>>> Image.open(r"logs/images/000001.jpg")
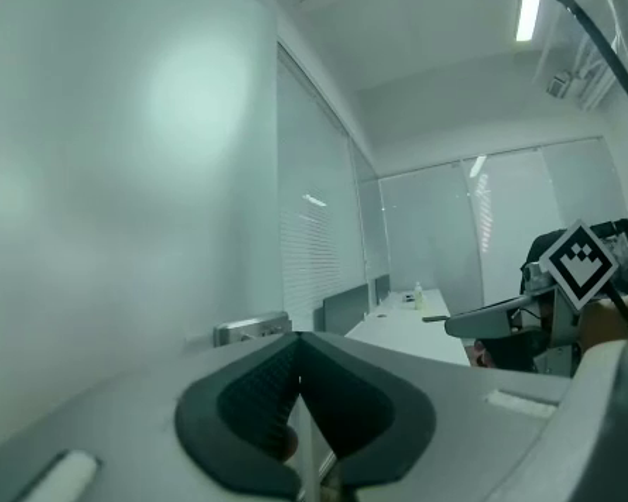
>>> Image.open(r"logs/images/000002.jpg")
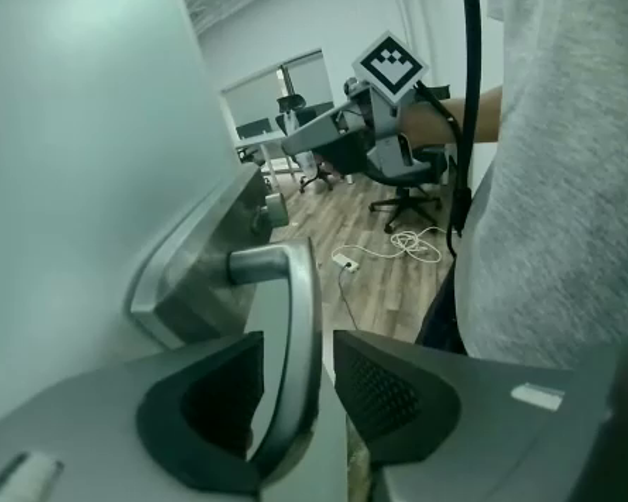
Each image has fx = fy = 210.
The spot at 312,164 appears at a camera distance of 7 feet.
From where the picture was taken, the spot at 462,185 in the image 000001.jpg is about 7 feet away.
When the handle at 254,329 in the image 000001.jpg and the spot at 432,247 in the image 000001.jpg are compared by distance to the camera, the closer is the handle at 254,329 in the image 000001.jpg.
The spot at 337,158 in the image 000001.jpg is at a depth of 5 feet.
